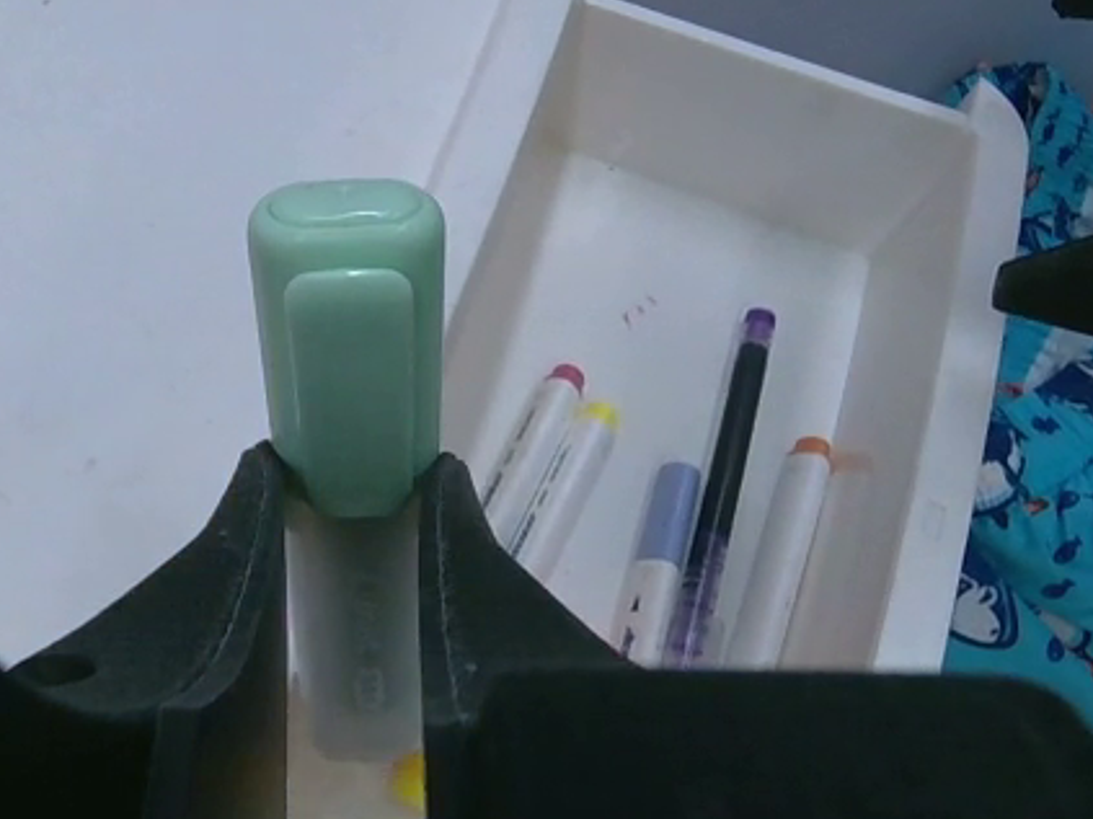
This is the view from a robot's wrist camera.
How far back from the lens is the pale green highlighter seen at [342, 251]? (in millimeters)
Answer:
Depth: 114 millimeters.
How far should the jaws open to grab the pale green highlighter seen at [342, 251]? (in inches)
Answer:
Roughly 0.8 inches.
